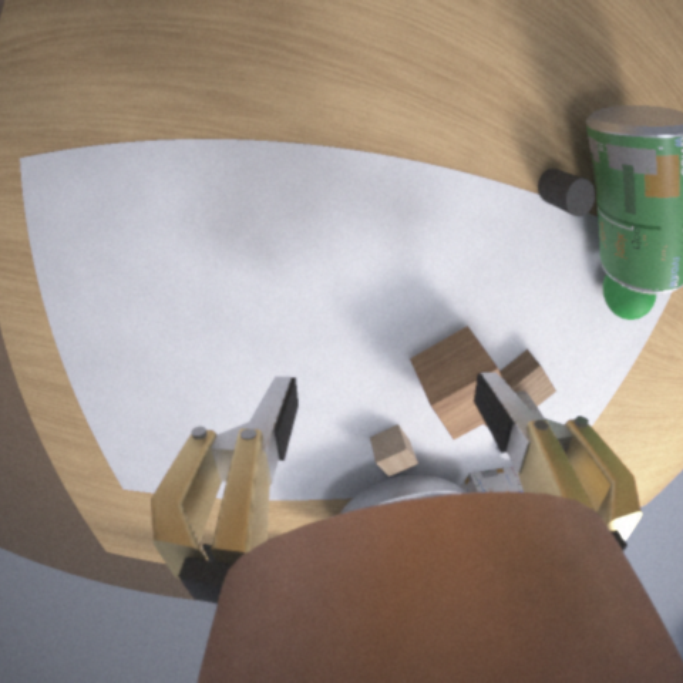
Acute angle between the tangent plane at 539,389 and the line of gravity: 90°
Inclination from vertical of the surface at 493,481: 0°
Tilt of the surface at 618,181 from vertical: 9°
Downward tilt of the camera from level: 54°
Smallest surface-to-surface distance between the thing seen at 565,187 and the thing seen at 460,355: 4.0 inches
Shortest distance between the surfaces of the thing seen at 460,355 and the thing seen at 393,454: 1.5 inches
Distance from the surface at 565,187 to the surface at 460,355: 5.0 inches
